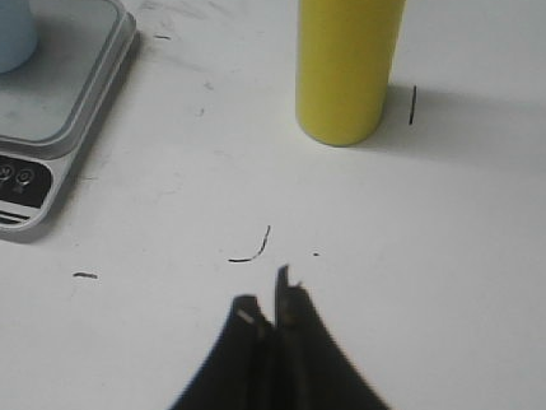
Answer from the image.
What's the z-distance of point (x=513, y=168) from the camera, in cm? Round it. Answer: 44 centimeters.
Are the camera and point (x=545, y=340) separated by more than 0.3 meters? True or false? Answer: True.
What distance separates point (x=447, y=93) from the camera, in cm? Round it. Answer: 47 centimeters.
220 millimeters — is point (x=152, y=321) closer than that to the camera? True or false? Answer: False.
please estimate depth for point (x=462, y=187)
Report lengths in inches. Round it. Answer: 17 inches.
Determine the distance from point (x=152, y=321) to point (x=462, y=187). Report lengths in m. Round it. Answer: 0.22 meters.
